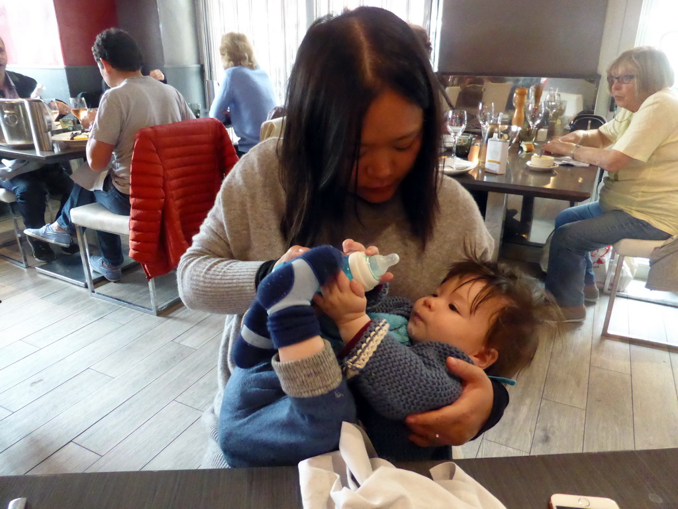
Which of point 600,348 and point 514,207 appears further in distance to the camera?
point 514,207

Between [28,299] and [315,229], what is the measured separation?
8.10ft

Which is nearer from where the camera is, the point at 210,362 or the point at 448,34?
the point at 210,362

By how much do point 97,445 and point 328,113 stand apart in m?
1.54

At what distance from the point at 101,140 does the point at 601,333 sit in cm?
275

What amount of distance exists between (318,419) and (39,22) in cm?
556

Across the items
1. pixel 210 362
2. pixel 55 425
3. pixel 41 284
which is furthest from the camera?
pixel 41 284

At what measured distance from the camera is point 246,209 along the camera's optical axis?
96 cm

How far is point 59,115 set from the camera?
3482mm

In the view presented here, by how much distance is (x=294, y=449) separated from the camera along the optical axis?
0.64 m

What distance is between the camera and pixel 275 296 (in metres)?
0.61

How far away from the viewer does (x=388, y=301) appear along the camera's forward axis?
3.13ft

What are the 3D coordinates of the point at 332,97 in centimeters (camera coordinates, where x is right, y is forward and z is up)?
(-1, 77, 26)

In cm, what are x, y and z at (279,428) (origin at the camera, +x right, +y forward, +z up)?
(-9, 68, -26)

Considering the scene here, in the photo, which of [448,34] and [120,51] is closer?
[120,51]

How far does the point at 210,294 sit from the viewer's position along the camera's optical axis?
2.88ft

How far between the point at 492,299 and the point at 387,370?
12.8 inches

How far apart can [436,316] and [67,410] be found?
1656mm

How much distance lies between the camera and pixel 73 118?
325cm

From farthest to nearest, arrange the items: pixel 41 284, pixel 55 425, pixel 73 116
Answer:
pixel 73 116
pixel 41 284
pixel 55 425

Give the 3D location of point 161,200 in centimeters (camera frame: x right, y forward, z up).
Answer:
(-80, 206, 24)

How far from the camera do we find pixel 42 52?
4.70 meters

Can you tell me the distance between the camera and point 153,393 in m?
1.95
